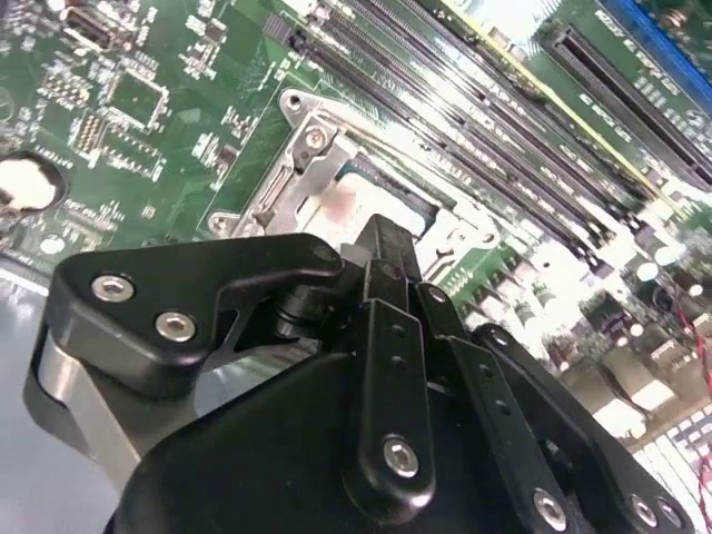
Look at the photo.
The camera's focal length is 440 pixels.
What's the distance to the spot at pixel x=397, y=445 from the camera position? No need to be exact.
Estimated at 6 centimetres.

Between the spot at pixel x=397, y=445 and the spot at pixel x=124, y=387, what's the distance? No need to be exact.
roughly 4 centimetres

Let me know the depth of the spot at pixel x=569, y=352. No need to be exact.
Around 22 centimetres.

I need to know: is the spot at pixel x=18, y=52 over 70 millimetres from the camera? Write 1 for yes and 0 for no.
1

